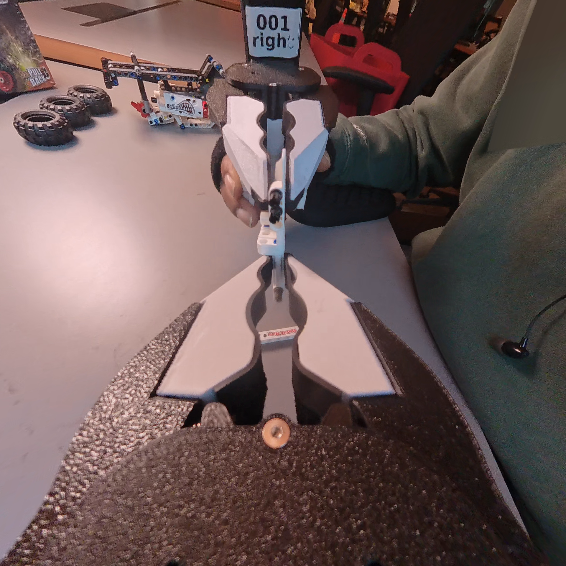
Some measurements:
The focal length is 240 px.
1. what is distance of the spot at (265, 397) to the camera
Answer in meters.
That's 0.175m.
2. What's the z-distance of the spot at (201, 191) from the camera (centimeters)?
Approximately 31.2cm.
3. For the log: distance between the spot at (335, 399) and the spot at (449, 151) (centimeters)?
Best guess: 36.9cm.
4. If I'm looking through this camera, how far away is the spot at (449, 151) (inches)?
12.0in from the camera.
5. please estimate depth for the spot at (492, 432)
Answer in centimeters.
It's roughly 18.2cm from the lens.
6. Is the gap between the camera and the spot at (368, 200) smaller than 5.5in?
nope
